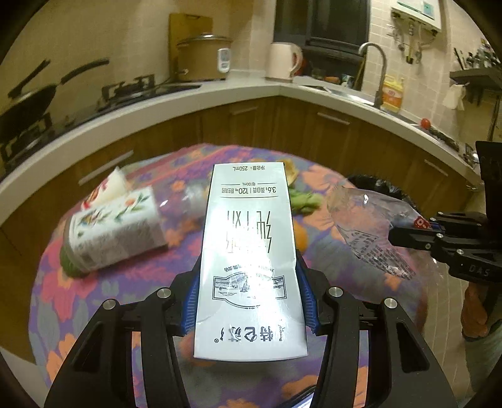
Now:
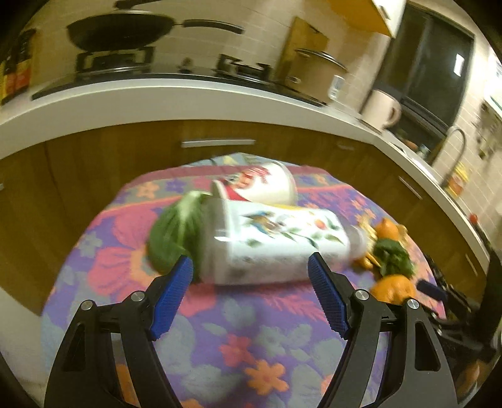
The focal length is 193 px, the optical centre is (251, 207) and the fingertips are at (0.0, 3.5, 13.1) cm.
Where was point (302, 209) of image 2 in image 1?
[123, 195]
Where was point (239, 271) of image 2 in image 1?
[85, 256]
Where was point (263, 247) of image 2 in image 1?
[85, 234]
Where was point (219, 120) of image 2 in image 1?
[97, 150]
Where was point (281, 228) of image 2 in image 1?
[98, 217]
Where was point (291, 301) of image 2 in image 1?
[146, 271]
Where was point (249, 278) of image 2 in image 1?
[97, 259]
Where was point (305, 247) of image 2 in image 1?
[111, 224]
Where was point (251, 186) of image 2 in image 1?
[97, 195]
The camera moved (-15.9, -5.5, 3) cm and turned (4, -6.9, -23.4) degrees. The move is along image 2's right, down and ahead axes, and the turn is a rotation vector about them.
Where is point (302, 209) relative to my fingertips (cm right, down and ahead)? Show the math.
Match in image 1: (123, 195)
Lens distortion: too large to triangulate
Depth ≈ 17.4 cm
Right of the camera ≈ 4.8 cm
Down from the camera ≈ 0.2 cm
From the fingertips = (right, down, depth) - fingertips = (4.8, 0.2, 17.4) - (0.0, 3.5, 13.1) = (4.8, -3.3, 4.3) cm
Is that point where the fingertips would close? no
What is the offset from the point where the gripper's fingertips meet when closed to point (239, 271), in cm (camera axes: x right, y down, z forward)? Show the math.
Match in image 1: (85, 256)
Lens distortion: too large to triangulate
Depth ≈ 13.3 cm
Right of the camera ≈ -0.8 cm
Down from the camera ≈ 4.6 cm
From the fingertips = (right, down, depth) - fingertips = (-0.8, 4.6, 13.3) - (0.0, 3.5, 13.1) = (-0.8, 1.1, 0.2) cm
Is that point where the fingertips would close? maybe
